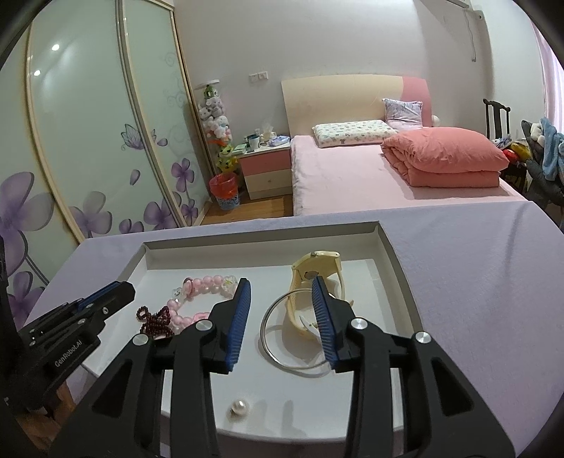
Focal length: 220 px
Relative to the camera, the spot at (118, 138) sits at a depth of 93.7 cm.
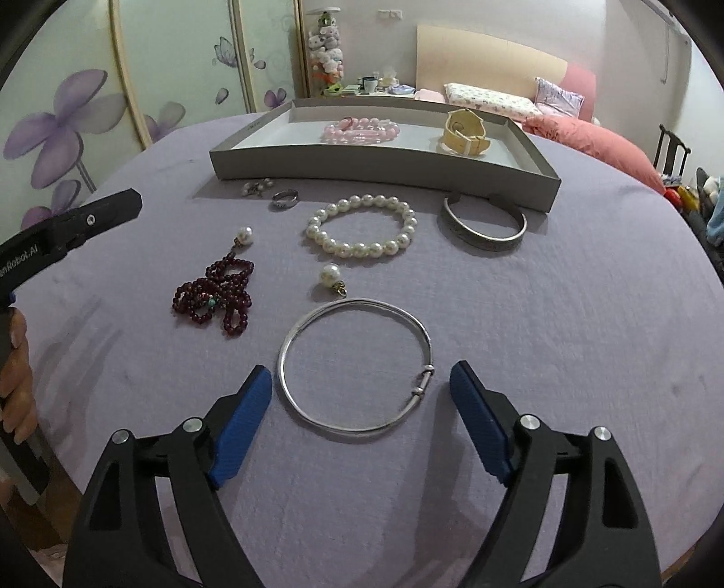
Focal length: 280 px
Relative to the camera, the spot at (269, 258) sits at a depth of 17.3 cm.
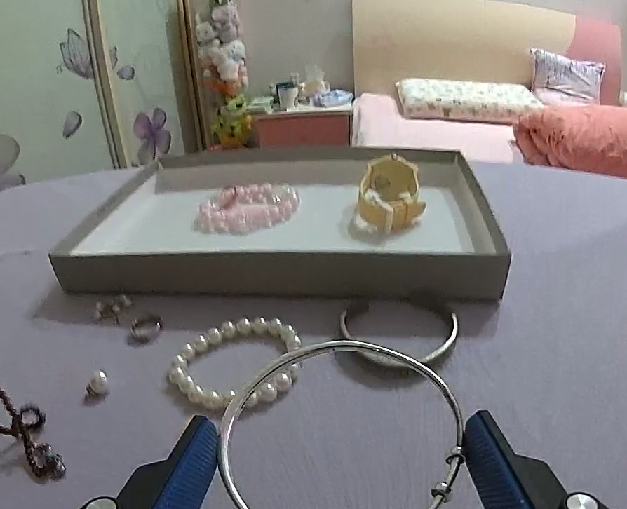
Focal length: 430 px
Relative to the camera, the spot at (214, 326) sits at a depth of 25.9 cm.
